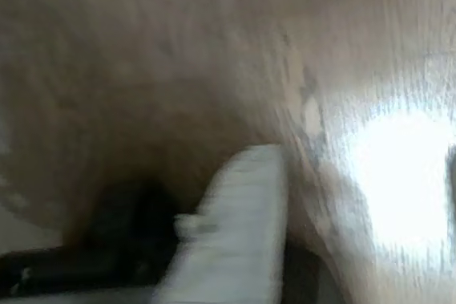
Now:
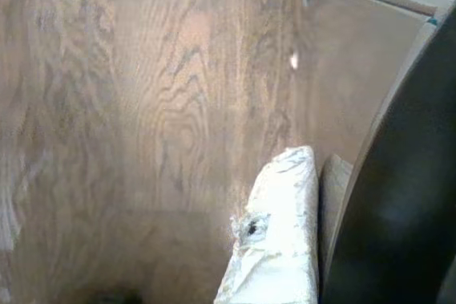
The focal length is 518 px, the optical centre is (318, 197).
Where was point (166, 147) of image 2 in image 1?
[139, 2]
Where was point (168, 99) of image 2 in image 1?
out of view
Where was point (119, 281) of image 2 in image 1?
[131, 168]
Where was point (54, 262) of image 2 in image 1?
[57, 159]
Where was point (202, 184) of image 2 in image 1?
[195, 42]
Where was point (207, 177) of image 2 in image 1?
[198, 32]
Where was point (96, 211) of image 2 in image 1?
[82, 95]
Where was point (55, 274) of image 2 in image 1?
[63, 172]
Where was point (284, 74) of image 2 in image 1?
out of view
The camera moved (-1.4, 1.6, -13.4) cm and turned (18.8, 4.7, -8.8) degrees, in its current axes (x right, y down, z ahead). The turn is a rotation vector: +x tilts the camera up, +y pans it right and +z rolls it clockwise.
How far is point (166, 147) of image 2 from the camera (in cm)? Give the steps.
In image 1: (139, 2)
Lens distortion: small
With the camera's turn undone = (139, 2) rotated by (-18.8, -4.7, 8.8) degrees = (123, 150)
Disparity in x = 123 − 166 = -43 px
Pixels from centre = 123 − 318 = -195 px
Depth = (focal length × move right − pixels from centre × move ahead) / disparity = (518 × (-1.4) − (-195) × (-13.4)) / (-43) = (-725.2 − 2613) / (-43) = -3338.2 / (-43) = 77.6 cm
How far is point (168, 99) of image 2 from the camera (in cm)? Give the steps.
In image 1: out of view, so can't triangulate
Depth by eye ≈ 74.8 cm
